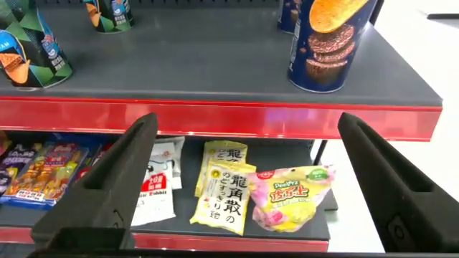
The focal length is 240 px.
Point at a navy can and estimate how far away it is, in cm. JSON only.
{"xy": [332, 21], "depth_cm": 20.9}
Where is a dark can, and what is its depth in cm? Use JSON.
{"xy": [110, 15], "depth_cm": 36.8}
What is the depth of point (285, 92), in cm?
25.8
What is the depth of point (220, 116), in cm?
25.6
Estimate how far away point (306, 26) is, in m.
0.219
